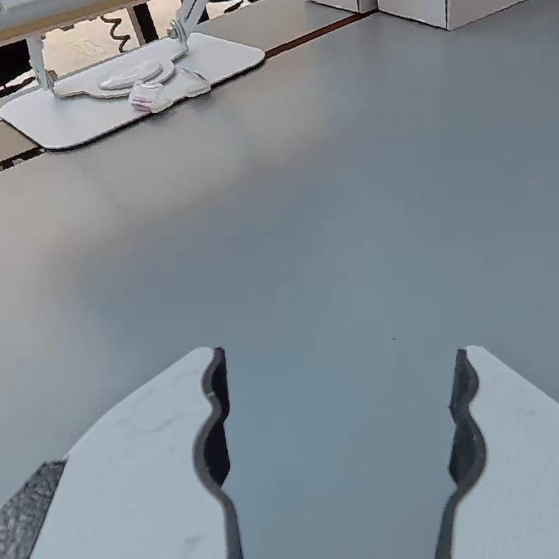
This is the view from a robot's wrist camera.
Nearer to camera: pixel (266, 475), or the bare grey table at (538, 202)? Pixel (266, 475) is in front.
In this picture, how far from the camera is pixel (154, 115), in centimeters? I'd say 52.9 centimeters.
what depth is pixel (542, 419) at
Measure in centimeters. Around 9.1 centimeters.
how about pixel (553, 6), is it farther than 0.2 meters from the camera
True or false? true
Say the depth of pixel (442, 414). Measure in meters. 0.210 meters, roughly.
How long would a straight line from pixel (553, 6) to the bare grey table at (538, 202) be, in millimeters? 332 millimeters or so.
